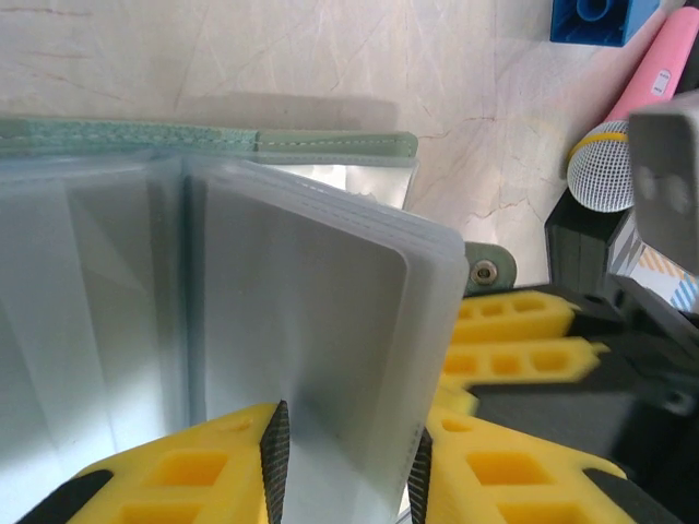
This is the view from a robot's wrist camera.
Is the inner panels near x=318, y=329 further away from the camera than point x=477, y=364? Write 1 for yes and 0 for no.
0
Does point x=380, y=88 sit beyond the 0.094 metres mark from the camera? Write 1 for yes and 0 for no.
1
How far back from the lens is point x=230, y=42? (in meters)
I'd estimate 0.093 metres.
Between point x=245, y=292 and point x=643, y=179, which is at greater depth?
Point x=643, y=179 is further.
How far is point x=56, y=193 from me, looking through this camera? (in meters)
I'd say 0.075 metres.
Estimate depth: point x=300, y=276. (in meters)
I'd estimate 0.077 metres.
